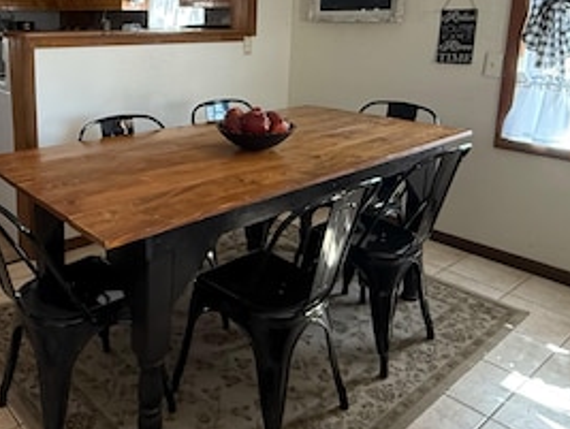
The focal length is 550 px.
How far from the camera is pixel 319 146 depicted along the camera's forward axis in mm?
2317

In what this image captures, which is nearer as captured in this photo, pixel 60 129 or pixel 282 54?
pixel 60 129

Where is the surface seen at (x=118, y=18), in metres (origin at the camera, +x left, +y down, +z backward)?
(1.86, -2.19, -5.58)

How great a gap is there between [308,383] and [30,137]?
1.81 meters

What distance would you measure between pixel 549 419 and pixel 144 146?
5.67 ft

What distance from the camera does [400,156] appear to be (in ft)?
7.41

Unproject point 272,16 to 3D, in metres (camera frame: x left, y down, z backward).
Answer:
(0.11, -1.43, -3.76)

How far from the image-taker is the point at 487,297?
9.79ft

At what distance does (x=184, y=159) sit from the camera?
79.0 inches

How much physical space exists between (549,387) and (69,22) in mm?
5976

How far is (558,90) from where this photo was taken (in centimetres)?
298

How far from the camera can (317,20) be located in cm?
374

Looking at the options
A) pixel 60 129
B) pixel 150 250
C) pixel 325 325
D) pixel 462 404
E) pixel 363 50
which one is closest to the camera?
pixel 150 250

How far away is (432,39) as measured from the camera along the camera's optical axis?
10.8ft

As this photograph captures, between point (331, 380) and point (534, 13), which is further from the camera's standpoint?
point (534, 13)

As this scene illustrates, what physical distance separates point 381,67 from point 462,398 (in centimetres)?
205

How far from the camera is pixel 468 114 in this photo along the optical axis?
10.8 ft

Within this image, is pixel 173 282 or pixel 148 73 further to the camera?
pixel 148 73

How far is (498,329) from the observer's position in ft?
8.90

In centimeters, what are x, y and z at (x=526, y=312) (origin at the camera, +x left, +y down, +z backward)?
(-106, 41, -288)

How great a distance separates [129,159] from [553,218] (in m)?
2.27

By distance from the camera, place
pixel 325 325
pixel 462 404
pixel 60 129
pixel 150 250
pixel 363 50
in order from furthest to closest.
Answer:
pixel 363 50 > pixel 60 129 > pixel 462 404 > pixel 325 325 > pixel 150 250

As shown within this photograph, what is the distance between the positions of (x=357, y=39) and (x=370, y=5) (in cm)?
24
